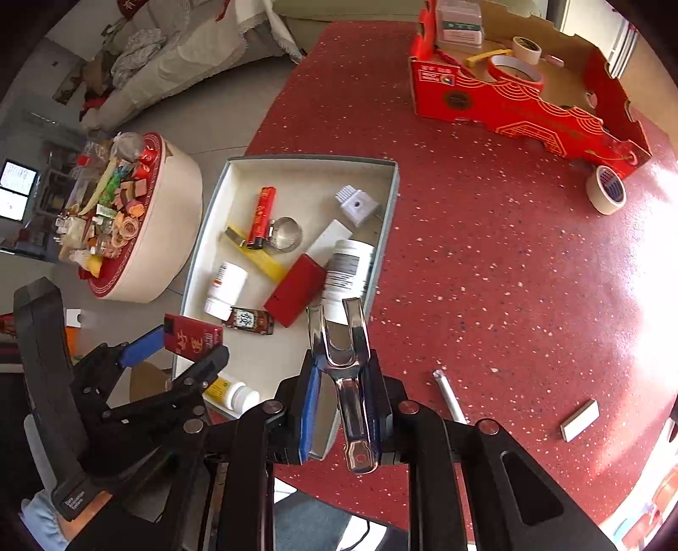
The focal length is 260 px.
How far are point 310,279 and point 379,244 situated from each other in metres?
0.073

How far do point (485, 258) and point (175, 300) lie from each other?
1250mm

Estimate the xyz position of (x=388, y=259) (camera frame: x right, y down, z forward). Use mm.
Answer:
(46, -29, 252)

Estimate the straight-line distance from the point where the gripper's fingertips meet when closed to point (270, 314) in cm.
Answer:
15.2

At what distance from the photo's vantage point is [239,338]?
28.1 cm

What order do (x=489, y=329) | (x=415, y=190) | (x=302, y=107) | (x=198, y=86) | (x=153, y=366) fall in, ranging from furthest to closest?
(x=198, y=86) → (x=153, y=366) → (x=302, y=107) → (x=415, y=190) → (x=489, y=329)

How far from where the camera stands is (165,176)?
74.4 cm

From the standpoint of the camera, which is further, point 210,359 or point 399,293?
point 399,293

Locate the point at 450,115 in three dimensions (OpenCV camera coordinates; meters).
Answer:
(0.125, -0.199, 0.232)

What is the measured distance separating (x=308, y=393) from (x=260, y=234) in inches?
8.53

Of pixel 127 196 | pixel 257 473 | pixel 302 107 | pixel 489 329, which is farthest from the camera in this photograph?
pixel 127 196

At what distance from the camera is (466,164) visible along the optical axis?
237mm

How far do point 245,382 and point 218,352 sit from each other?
0.122 m

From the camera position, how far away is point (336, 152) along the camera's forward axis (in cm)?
28.1

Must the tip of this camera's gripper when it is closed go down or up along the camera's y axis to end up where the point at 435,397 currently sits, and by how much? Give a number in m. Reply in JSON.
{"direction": "down", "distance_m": 0.067}

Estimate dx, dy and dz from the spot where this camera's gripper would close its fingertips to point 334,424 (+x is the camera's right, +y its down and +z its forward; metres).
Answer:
(-0.007, 0.086, 0.087)

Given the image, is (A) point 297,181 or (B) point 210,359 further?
(A) point 297,181

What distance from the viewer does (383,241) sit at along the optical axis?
0.730ft

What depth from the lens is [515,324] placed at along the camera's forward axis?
0.210 m

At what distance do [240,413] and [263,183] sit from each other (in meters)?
0.267

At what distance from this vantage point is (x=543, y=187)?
20.9 cm

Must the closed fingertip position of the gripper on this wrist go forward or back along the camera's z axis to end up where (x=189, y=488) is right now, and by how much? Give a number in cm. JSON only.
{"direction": "back", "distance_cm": 9.0}

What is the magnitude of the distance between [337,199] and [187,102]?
1.982m

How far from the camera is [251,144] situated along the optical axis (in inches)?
12.65

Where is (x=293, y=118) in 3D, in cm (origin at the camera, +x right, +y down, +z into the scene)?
(-6.7, -23.9, 30.5)

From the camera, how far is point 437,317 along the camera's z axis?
23.2cm

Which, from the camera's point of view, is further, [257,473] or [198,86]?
[198,86]
